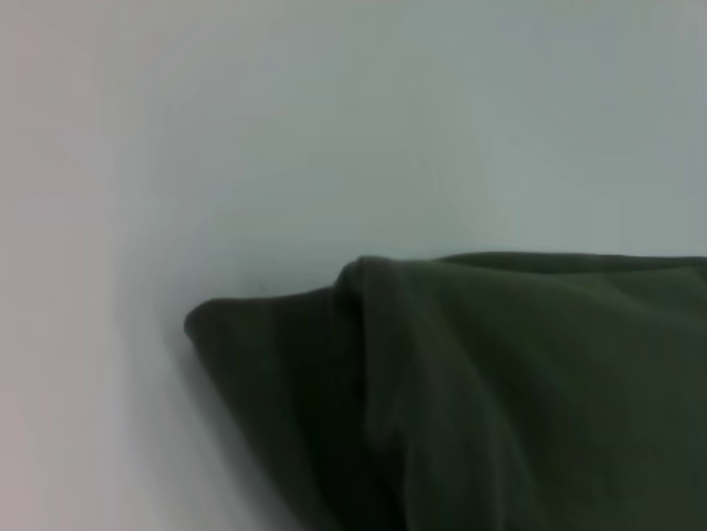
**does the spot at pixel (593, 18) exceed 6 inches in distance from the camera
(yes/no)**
Yes

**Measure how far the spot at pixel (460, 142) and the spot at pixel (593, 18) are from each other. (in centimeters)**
~12.8 centimeters

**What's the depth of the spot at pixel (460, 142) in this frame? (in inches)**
Approximately 11.8 inches.

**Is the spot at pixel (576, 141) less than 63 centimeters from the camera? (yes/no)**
Yes

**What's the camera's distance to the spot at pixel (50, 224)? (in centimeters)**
The depth is 21.5 centimeters.

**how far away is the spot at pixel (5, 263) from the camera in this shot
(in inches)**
About 8.1 inches.

